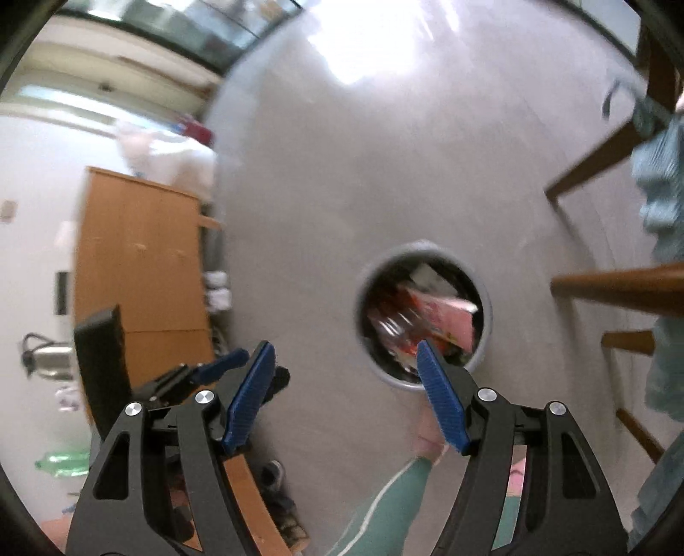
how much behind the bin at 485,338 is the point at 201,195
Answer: 76.5 cm
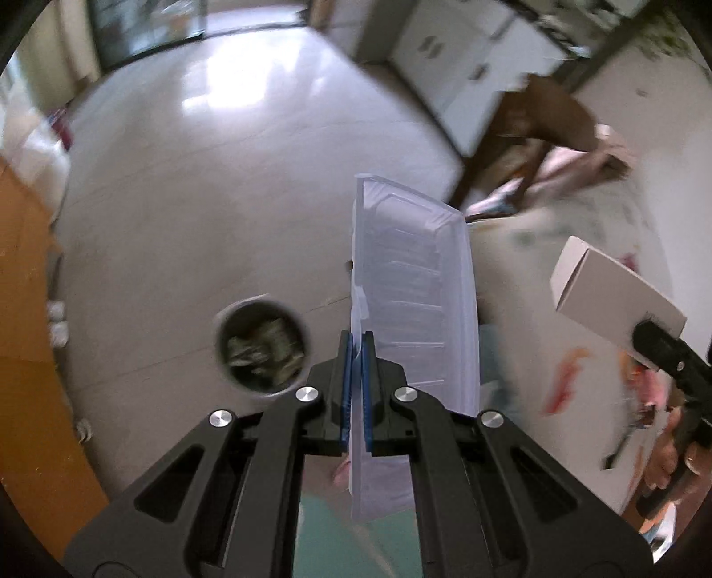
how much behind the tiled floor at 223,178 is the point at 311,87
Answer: 29.1 cm
